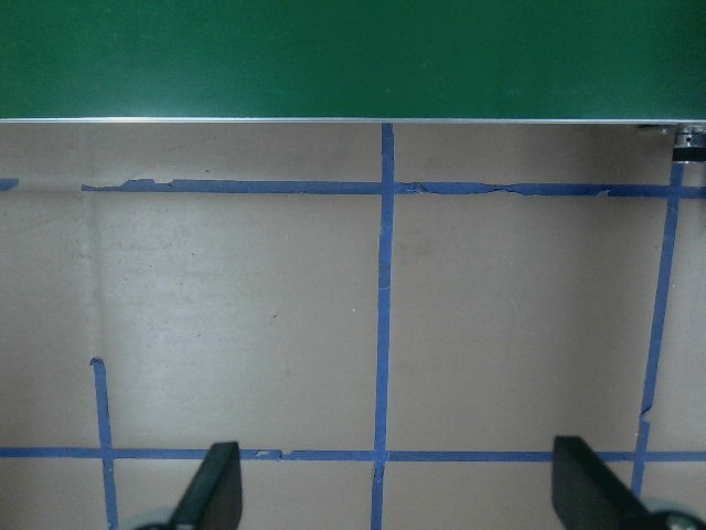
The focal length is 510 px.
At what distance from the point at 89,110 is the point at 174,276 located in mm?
147

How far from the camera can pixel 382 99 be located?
33.6cm

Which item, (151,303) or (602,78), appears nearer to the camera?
(602,78)

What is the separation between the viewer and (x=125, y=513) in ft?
1.538

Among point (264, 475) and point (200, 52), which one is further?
point (264, 475)

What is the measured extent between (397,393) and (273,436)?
11.8 centimetres

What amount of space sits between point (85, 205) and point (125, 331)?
11.0 centimetres

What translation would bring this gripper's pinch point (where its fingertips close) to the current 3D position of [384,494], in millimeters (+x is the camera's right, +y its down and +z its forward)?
(12, 153, 307)

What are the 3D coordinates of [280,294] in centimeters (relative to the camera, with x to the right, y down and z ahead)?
(-6.7, 2.8, 43.3)

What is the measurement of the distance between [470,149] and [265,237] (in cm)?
18.3

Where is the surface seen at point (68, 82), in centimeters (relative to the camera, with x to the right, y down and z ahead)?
(-19.2, -11.9, 33.6)

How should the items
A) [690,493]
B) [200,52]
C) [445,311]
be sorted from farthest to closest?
[690,493] > [445,311] > [200,52]

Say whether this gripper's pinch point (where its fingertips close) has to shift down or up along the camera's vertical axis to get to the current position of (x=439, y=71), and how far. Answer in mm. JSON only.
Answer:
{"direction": "up", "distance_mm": 185}

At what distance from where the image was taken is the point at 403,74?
0.335 meters

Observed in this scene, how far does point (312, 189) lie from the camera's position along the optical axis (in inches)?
16.42

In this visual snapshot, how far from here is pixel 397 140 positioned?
0.411 meters

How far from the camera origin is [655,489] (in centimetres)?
46.9

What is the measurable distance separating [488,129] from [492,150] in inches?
0.67

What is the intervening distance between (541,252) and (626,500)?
1.105ft

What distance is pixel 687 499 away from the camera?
1.546 ft

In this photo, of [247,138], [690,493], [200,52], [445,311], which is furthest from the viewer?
[690,493]

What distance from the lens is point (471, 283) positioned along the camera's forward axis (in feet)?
1.419

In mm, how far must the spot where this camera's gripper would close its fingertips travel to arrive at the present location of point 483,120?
246

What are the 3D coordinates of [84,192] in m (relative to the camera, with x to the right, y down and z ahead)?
(-0.225, -0.056, 0.416)

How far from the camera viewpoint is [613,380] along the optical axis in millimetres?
450

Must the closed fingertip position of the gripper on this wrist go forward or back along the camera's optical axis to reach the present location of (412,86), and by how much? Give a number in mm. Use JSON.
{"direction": "forward", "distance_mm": 176}
